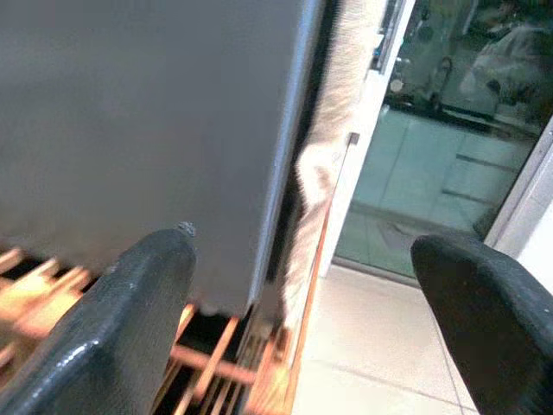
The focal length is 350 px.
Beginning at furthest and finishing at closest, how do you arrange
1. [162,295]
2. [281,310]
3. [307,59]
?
[281,310], [307,59], [162,295]

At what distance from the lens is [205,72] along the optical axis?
0.25 m

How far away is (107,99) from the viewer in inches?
10.58

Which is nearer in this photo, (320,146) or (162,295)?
(162,295)

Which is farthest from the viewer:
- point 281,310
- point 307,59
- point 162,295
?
point 281,310

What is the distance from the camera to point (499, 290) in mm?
67

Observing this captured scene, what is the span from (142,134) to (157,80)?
0.147 feet

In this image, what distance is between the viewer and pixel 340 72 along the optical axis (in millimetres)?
248

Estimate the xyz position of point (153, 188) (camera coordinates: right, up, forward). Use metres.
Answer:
(-0.108, 0.020, 0.296)

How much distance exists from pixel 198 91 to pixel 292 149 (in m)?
0.08

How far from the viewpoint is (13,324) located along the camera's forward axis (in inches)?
11.53

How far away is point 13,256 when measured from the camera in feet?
1.16

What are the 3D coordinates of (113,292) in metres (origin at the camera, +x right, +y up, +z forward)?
(-0.030, -0.014, 0.063)

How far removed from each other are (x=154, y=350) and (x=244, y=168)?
0.21 m

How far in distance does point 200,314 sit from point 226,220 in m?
0.12

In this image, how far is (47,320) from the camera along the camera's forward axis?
0.30 meters

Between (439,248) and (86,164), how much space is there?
0.30 m

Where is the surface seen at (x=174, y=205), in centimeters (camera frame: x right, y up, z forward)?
(-9.1, 0.6, 30.0)

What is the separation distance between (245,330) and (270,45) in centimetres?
25.8

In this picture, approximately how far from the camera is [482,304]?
71 mm

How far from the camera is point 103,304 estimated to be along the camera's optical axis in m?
0.06

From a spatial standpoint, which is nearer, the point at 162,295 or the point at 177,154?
the point at 162,295
